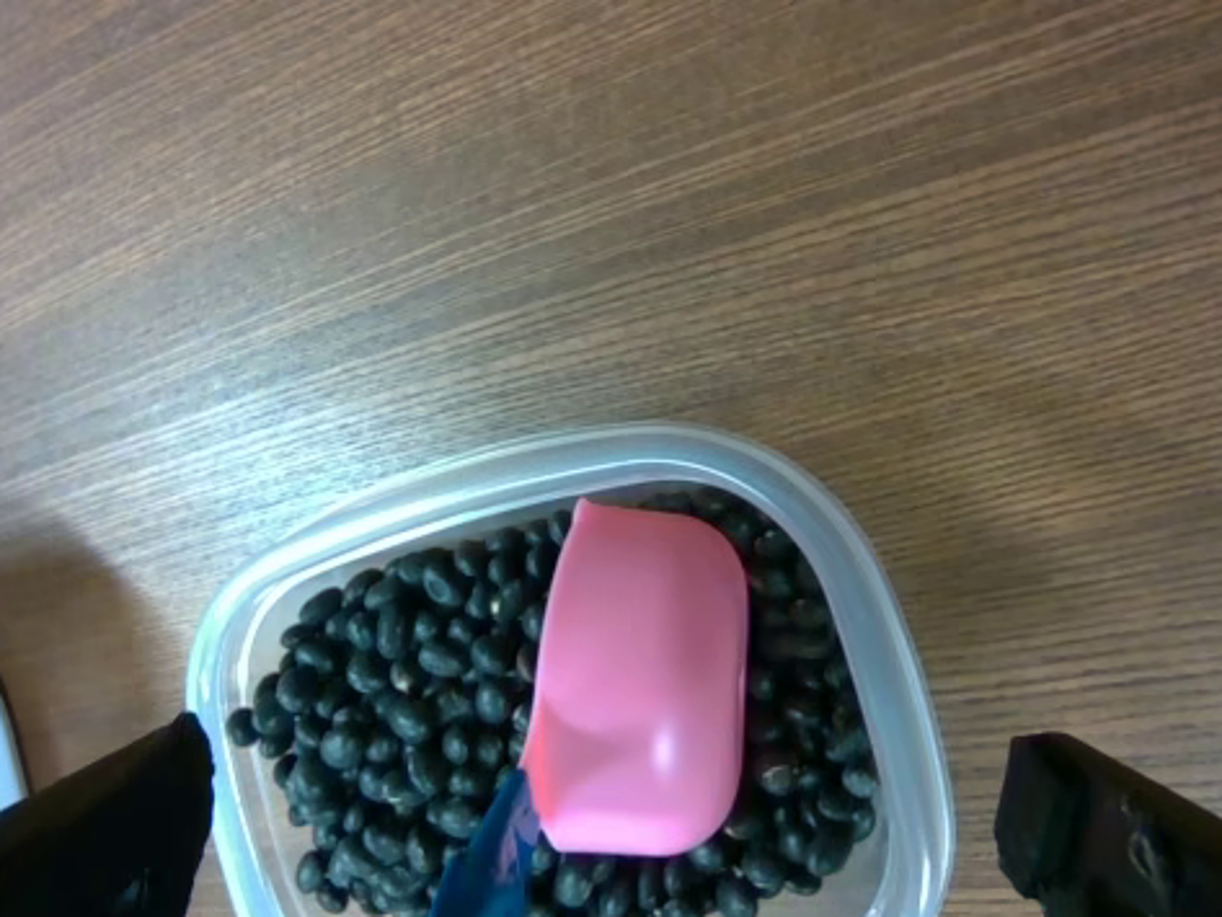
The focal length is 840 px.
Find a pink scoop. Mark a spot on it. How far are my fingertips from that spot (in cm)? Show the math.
Where the fingertips would meet: at (617, 770), depth ~ 9.5 cm
Pink scoop: at (636, 714), depth ~ 15.6 cm
Ahead = object depth - fingertip depth = 15.6 - 9.5 = 6.1 cm
Right of the fingertips ~ 0.3 cm
Down from the fingertips ~ 1.2 cm
Total distance = sqrt(ahead**2 + right**2 + down**2) = sqrt(6.1**2 + 0.3**2 + 1.2**2) = 6.2 cm
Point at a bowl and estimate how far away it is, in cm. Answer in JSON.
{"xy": [499, 486], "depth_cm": 17.3}
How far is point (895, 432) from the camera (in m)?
0.210
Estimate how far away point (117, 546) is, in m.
0.305
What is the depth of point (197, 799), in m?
0.093
